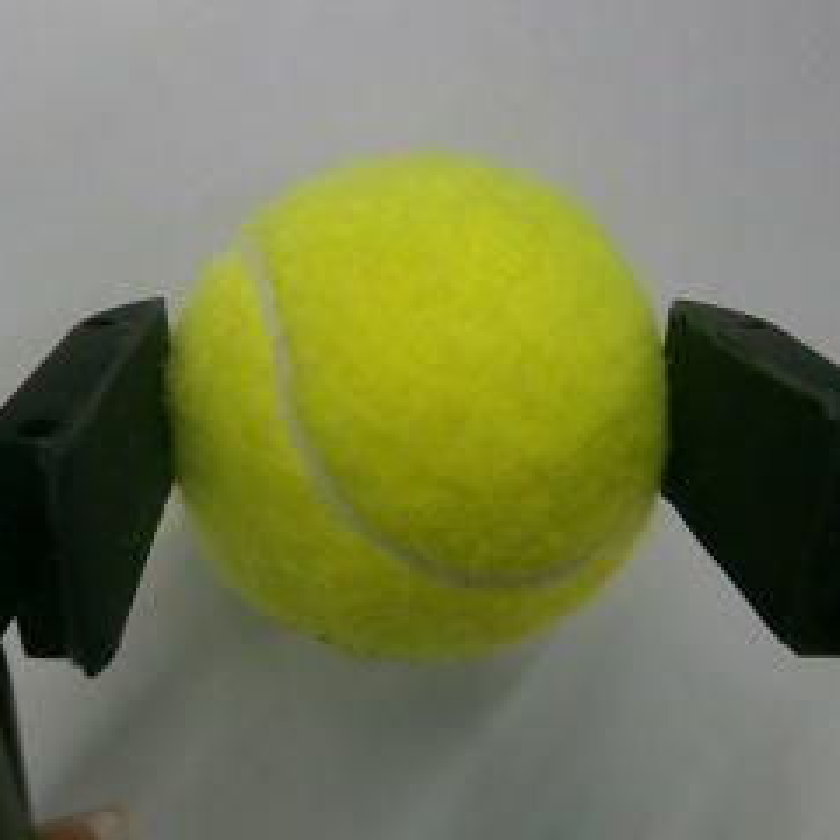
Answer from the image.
Seen from the camera, the ball near 421,397 lies at a depth of 0.087 metres.
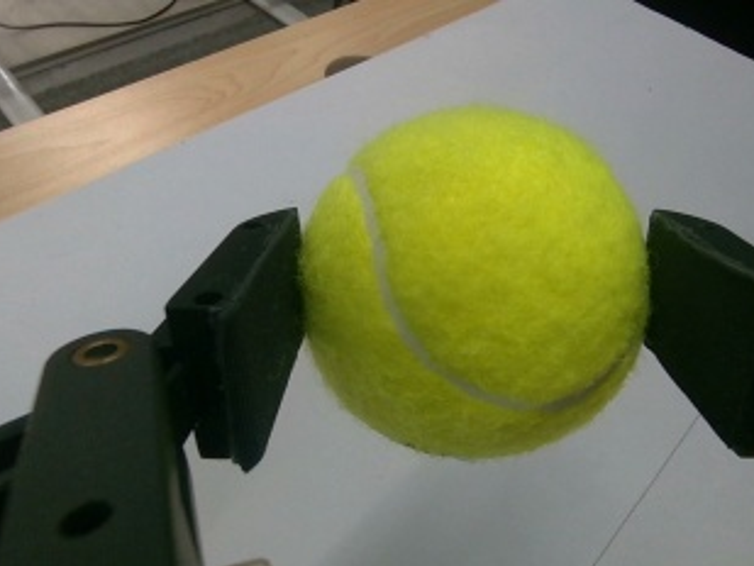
Seen from the camera, the yellow tennis ball near 477,281 lies at a depth of 0.088 metres.
